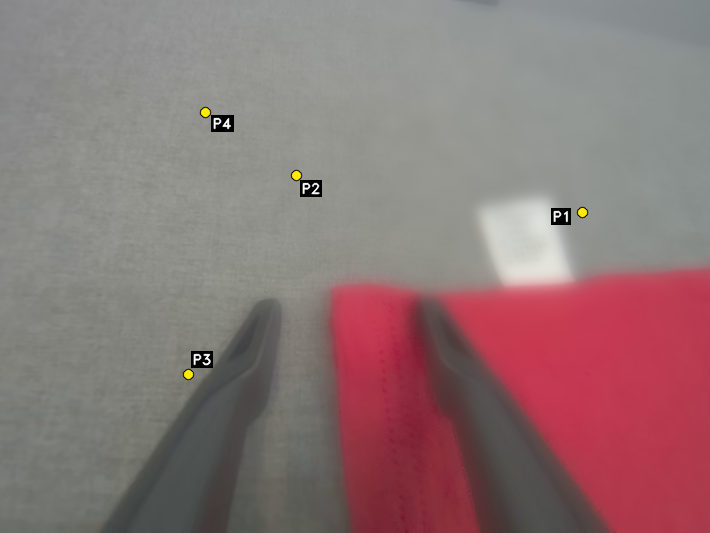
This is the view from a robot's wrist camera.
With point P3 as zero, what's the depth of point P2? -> About 3 centimeters.
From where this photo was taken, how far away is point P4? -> About 13 centimeters.
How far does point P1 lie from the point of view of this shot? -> About 13 centimeters.
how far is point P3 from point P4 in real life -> About 9 centimeters.
